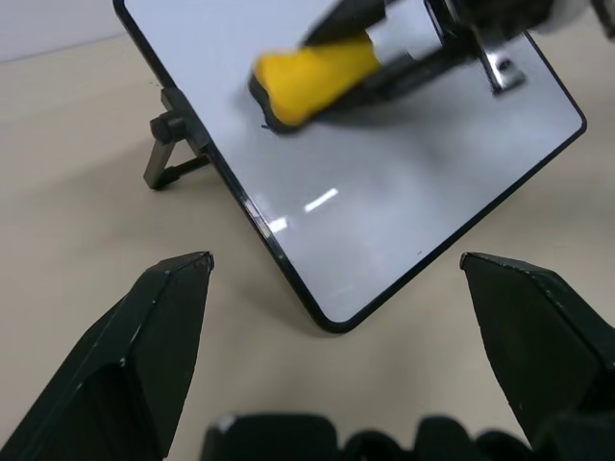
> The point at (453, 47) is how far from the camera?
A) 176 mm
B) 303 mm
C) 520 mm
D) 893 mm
A
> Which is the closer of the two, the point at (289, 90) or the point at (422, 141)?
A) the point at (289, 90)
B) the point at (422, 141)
A
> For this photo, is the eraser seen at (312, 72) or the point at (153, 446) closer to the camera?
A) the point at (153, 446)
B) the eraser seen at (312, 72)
A
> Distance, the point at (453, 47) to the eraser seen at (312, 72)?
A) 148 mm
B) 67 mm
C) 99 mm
B
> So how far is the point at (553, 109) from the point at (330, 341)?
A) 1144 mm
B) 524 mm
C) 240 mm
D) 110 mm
C
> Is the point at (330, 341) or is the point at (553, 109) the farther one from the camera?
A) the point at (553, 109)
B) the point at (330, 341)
A
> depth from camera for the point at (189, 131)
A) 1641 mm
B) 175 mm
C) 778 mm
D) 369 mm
B
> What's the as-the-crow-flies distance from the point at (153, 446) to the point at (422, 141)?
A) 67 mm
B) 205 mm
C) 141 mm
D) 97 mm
B
